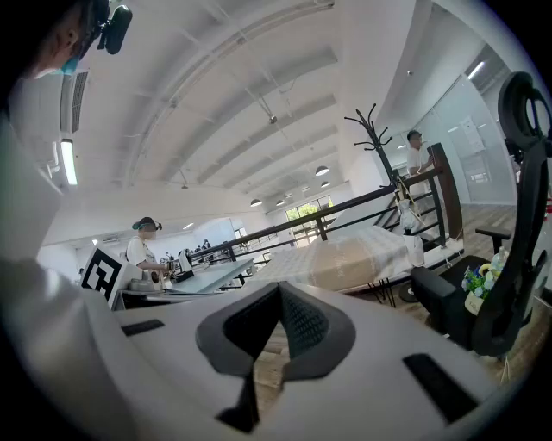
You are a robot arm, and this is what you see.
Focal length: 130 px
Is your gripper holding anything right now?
No, nothing is held between my gripper's jaws.
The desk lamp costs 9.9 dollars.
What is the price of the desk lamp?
9.9 dollars
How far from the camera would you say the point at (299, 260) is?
roughly 0.93 metres
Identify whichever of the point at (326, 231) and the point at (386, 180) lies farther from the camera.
the point at (386, 180)
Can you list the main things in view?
I can see a bed with a mattress, a black office chair, a coat rack, a table, a black-and-white marker, ceiling lights and some people.
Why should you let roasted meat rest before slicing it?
Resting helps the meat keep its juices, so it stays moist when sliced.
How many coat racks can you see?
I can see one coat rack.
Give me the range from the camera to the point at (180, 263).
roughly 2.04 metres
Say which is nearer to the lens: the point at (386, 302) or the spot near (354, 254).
the spot near (354, 254)
